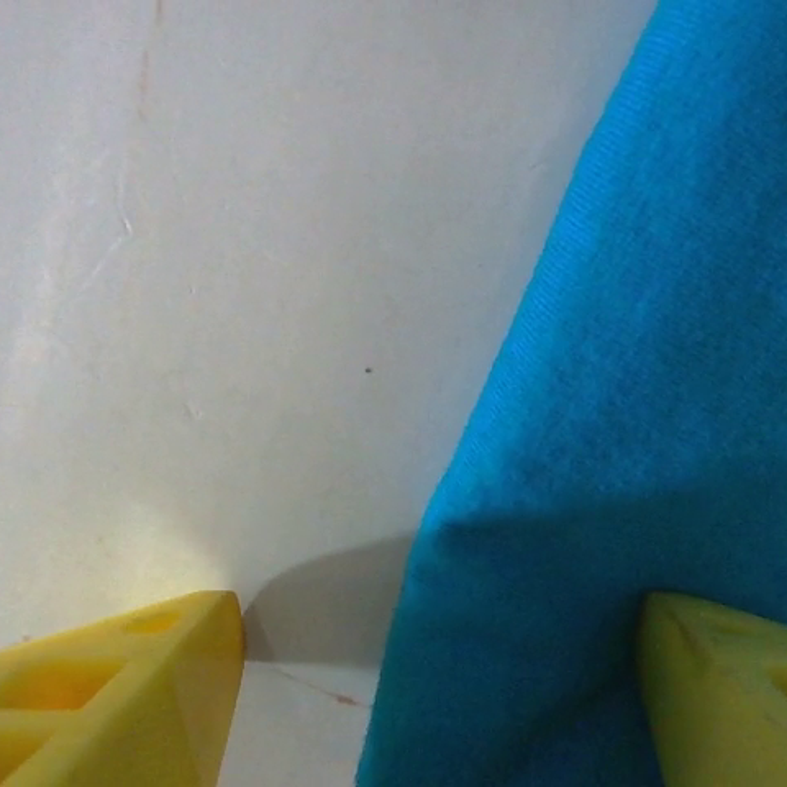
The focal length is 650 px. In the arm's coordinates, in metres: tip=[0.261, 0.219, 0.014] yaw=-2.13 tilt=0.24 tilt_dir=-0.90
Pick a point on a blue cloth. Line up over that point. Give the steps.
Blue cloth: pixel (720, 410)
Where the gripper would land: (443, 623)
Error right in the picture ~ 0.035 m
Error up in the picture ~ 0.034 m
Picture right, in the arm's axes = (cos(yaw), sin(yaw)) = (cos(-2.13), sin(-2.13)) = (-0.531, -0.848)
Picture up, in the arm's axes = (-sin(yaw), cos(yaw)) = (0.848, -0.531)
Move = error right * picture right + error up * picture up = 0.035 * (-0.531, -0.848) + 0.034 * (0.848, -0.531) = (0.010, -0.048) m
Target = tip + move = (0.261, 0.219) + (0.010, -0.048) = (0.271, 0.171) m
Length of the move = sqrt(0.010**2 + (-0.048)**2) = 0.049 m
Lined up before the move (within 0.02 m)? 0.049 >= 0.02, so no
